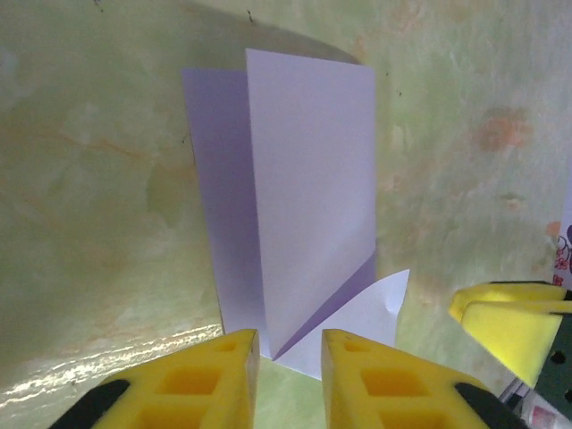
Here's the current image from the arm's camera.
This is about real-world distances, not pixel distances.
The distance separating point <153, 38> and point <136, 354> is roughly 0.100 m.
Point <454, 113> is at a depth of 0.253 m.
The straight-line distance between point <285, 26> and point <521, 254> is 0.420 m.
The distance between the lens and point <330, 33> is 0.158 m.
